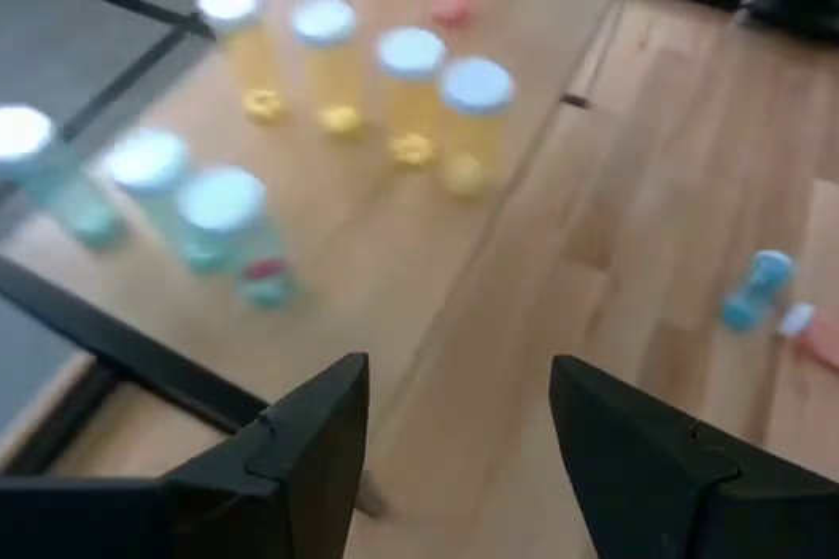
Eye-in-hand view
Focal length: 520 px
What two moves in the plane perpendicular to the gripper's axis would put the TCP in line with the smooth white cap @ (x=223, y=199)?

left 77 mm; up 25 mm

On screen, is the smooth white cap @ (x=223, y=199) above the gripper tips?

yes

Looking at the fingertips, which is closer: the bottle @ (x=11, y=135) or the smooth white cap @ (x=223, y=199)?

the smooth white cap

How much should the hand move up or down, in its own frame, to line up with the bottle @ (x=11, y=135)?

up 45 mm

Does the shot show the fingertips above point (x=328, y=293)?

no

